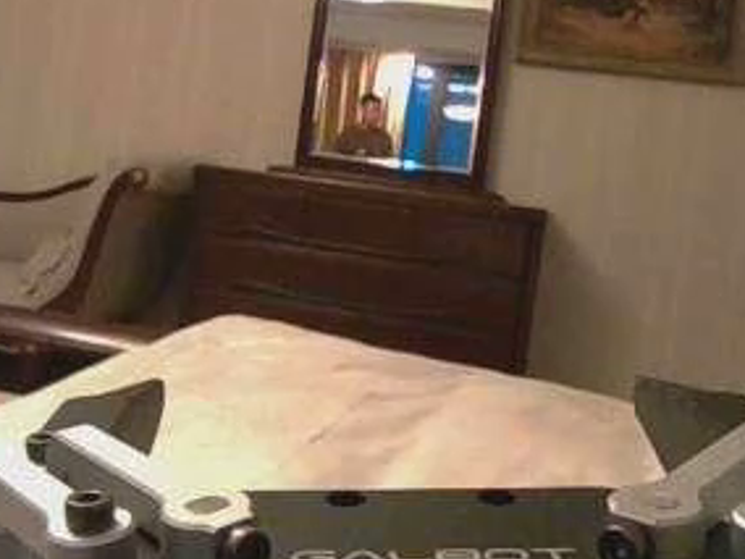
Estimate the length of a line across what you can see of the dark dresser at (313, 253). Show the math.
Actual size ≈ 108.5 cm
Edges: (194, 234), (533, 290)
Size in the image = √((533 - 194)² + (290 - 234)²) = 344 px
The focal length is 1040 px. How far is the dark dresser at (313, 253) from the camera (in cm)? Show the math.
Distance from the camera = focal length · actual size / size in the image = 1040 · 108.5 / 344 = 328.0 cm
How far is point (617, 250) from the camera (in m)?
3.52
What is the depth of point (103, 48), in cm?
388.9
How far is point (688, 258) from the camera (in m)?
3.48
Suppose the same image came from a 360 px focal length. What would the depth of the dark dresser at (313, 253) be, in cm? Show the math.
Distance from the camera = focal length · actual size / size in the image = 360 · 108.5 / 344 = 113.5 cm
